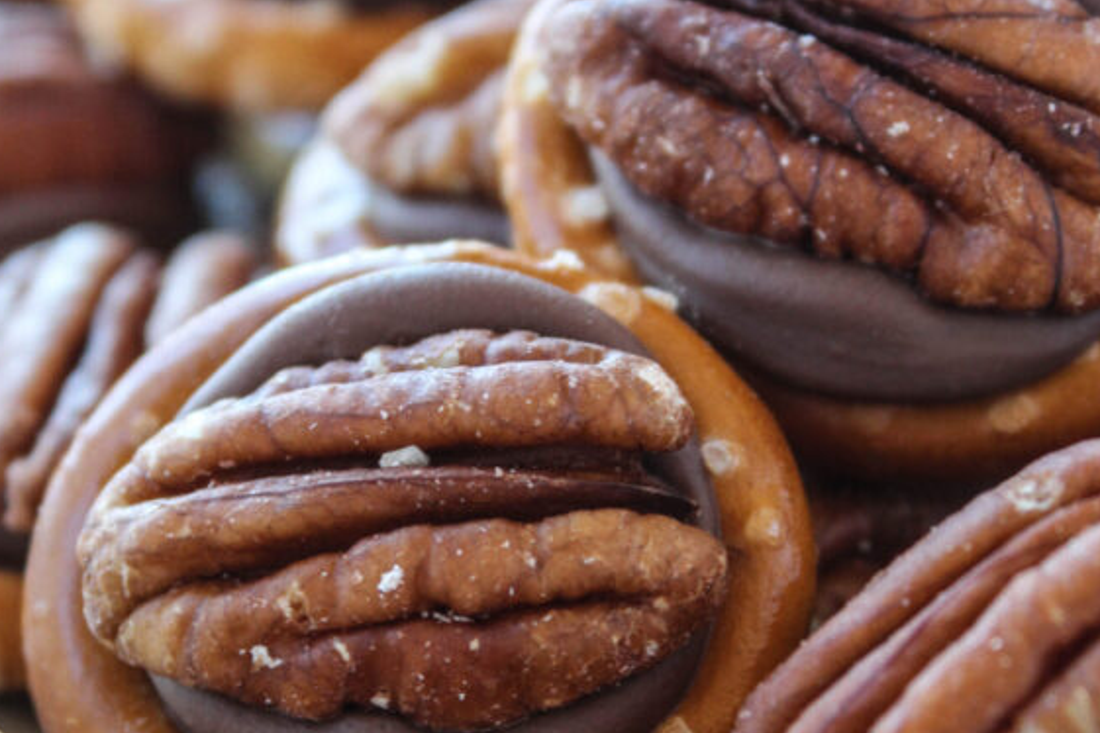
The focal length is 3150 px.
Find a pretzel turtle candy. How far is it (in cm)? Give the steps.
Location: (414, 586)
Edge pixels: (38, 698), (789, 477)
Size in the image = sqrt((789 - 38)**2 + (698 - 477)**2) = 783 px
Real size ~ 3.7 cm
Depth = focal length * real size / size in the image = 3150 * 3.7 / 783 = 14.9 cm
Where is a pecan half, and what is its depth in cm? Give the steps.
Location: (408, 536)
Edge pixels: (85, 565), (677, 504)
Size in the image = sqrt((677 - 85)**2 + (565 - 504)**2) = 595 px
Real size ~ 2.8 cm
Depth = focal length * real size / size in the image = 3150 * 2.8 / 595 = 14.8 cm
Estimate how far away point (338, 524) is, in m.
0.146
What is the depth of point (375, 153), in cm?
17.9
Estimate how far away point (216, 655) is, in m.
0.146
